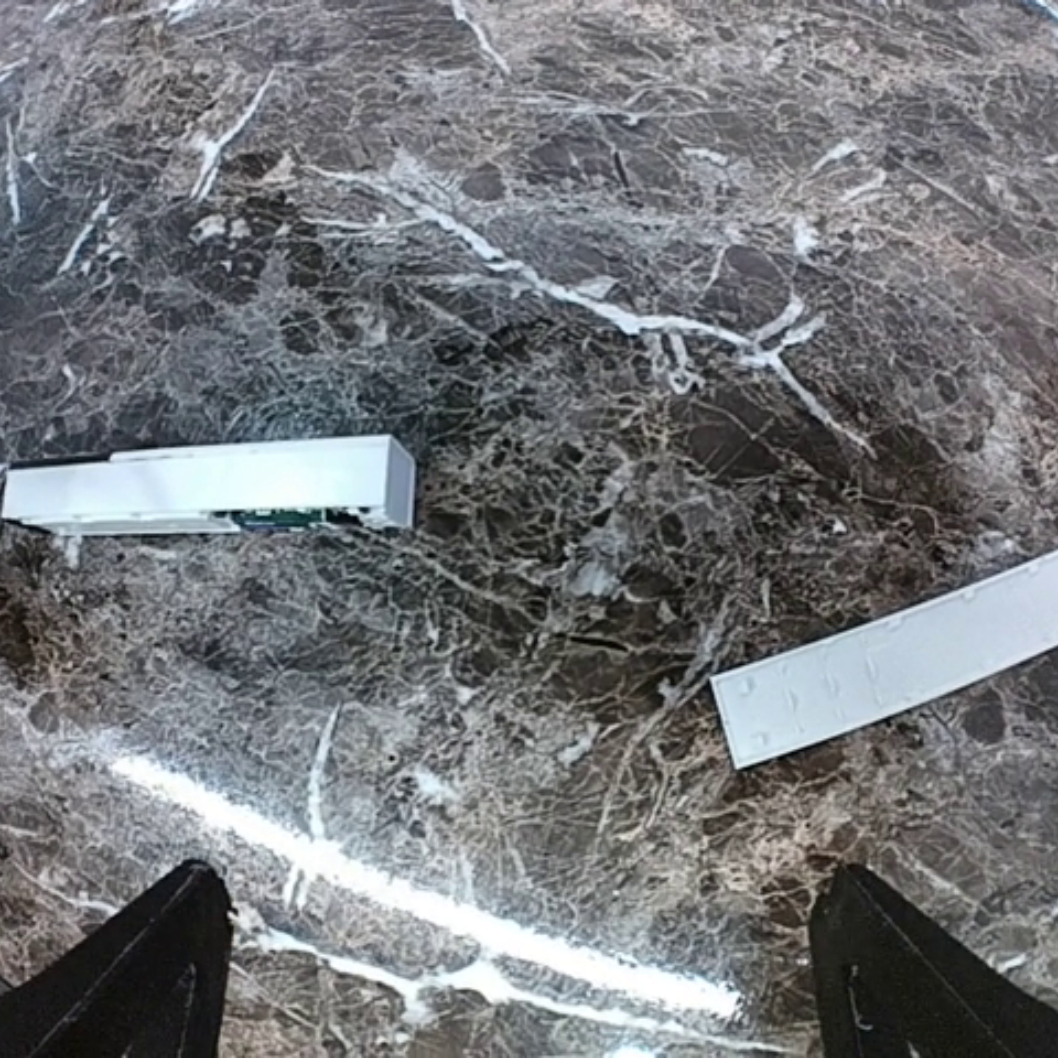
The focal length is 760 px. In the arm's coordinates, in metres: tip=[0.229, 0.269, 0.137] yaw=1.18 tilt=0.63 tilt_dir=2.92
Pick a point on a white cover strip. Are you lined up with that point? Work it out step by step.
White cover strip: pixel (785, 704)
Where the gripper would land, going straight down: (575, 778)
Offset right in the image ≈ 0.063 m
Offset up in the image ≈ 0.021 m
Image right, in the arm's axes = (cos(yaw), sin(yaw)) = (cos(1.18), sin(1.18)) = (0.381, 0.925)
Image up, in the arm's axes = (-sin(yaw), cos(yaw)) = (-0.925, 0.381)
Move = offset right × image right + offset up × image up = 0.063 × (0.381, 0.925) + 0.021 × (-0.925, 0.381) = (0.005, 0.066) m
Goal = tip + move = (0.229, 0.269) + (0.005, 0.066) = (0.234, 0.335) m
Length of the move = √(0.005² + 0.066²) = 0.066 m
Lined up (within 0.02 m)? 0.066 ≥ 0.02, so no
